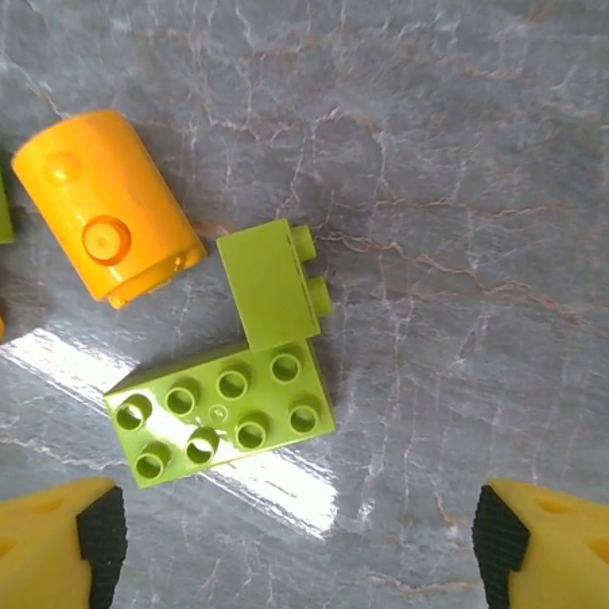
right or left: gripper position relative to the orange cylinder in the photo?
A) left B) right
B

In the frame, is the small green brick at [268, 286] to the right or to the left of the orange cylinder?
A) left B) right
B

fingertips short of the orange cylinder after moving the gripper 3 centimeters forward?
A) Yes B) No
A

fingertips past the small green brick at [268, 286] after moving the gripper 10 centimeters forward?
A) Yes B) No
A

